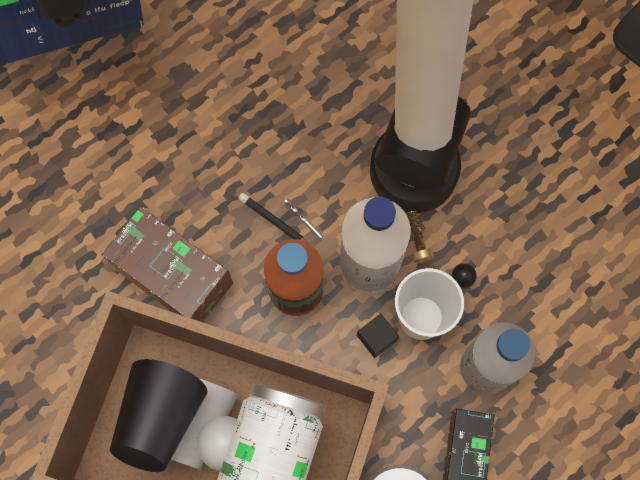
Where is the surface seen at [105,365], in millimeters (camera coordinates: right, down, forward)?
(-227, 133, 1053)

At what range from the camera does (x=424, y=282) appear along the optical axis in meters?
1.078

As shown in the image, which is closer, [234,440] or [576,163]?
[234,440]

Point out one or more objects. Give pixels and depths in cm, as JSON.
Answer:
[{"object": "bottle", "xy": [373, 244], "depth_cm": 96.8}, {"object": "box", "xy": [168, 266], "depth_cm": 107.1}]

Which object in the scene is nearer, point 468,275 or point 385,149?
point 385,149

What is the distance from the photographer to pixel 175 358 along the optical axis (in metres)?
1.108

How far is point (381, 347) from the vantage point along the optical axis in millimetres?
1081

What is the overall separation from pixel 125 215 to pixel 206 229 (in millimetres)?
96

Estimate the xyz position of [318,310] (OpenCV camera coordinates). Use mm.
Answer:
(-2, 80, 1125)

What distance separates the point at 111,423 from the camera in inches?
42.91

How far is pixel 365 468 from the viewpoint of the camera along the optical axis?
1.080 metres

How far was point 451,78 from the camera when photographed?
86.6cm

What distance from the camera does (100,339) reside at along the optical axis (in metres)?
1.002

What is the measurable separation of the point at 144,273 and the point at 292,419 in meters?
0.252

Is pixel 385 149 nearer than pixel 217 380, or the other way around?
pixel 385 149

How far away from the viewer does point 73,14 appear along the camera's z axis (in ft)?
3.274

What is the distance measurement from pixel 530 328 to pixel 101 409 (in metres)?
0.485

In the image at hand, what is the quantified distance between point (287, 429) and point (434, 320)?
263 mm
